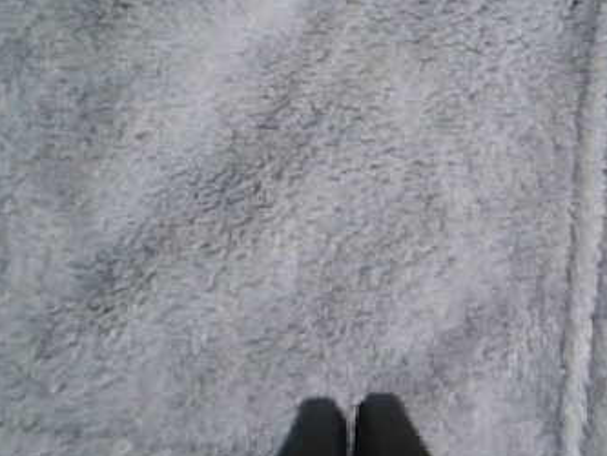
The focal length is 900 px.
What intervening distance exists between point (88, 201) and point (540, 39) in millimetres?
98

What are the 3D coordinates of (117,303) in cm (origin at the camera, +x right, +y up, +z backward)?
(-3.6, -1.5, -17.8)

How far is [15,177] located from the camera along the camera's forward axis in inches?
7.02

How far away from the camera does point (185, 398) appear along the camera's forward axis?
7.04 inches

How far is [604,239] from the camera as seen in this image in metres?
0.184

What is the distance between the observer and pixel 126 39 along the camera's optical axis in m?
0.181

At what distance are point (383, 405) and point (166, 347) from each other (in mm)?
76

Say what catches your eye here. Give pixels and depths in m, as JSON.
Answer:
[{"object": "towel", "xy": [232, 152], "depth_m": 0.181}]

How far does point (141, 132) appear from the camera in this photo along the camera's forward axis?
180mm

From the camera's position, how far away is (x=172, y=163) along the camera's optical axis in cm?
18.0

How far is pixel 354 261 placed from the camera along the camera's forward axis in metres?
0.181

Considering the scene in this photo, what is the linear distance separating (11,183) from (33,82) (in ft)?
0.066

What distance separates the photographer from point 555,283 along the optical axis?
18.4cm

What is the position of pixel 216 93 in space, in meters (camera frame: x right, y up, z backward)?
(-0.017, 0.027, -0.181)

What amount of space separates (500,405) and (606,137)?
60 mm
